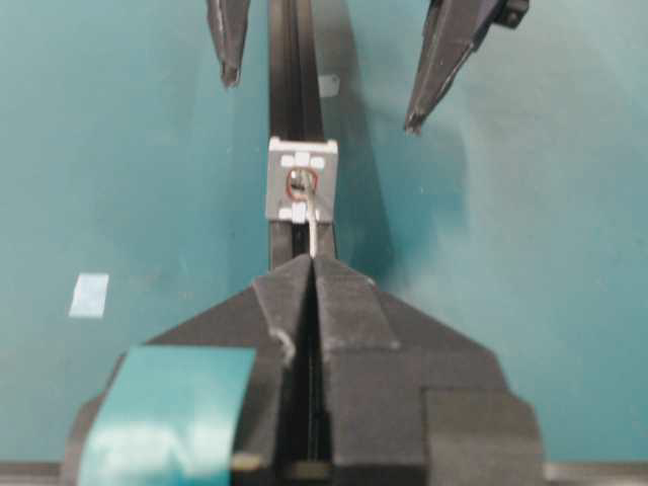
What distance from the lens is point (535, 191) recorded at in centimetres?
27.2

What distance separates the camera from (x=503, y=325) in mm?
222

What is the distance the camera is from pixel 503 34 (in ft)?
1.196

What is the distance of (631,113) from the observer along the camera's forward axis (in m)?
0.319

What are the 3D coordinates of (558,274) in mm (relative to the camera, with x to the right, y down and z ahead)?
(87, 8, 240)

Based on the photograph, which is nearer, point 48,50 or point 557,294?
point 557,294

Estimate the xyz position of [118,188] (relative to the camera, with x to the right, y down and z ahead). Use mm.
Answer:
(-78, -25, 255)

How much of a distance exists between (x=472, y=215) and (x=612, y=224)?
0.056 m

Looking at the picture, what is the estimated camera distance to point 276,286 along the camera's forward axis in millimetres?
120

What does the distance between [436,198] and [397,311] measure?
0.167 metres

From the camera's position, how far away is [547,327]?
0.731 feet

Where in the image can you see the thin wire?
[313, 230]

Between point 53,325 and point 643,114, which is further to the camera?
point 643,114

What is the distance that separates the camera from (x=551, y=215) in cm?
26.3

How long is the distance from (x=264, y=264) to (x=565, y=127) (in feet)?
0.541

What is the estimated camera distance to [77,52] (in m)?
0.321

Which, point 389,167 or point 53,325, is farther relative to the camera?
point 389,167

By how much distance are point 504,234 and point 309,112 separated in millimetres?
89
